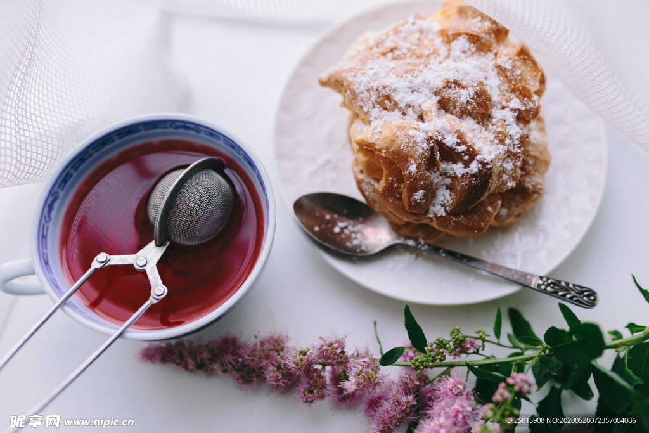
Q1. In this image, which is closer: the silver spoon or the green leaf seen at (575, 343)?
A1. The green leaf.

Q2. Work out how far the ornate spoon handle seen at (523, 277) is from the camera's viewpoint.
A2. Approx. 309 mm.

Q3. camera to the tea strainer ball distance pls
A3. Approx. 288 mm.

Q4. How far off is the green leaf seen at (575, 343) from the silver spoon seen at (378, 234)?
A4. Approx. 98 mm.

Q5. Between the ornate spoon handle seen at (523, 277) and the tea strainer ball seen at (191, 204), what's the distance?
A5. Approx. 147 mm.

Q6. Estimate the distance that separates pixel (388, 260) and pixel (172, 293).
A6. Approx. 98 mm.

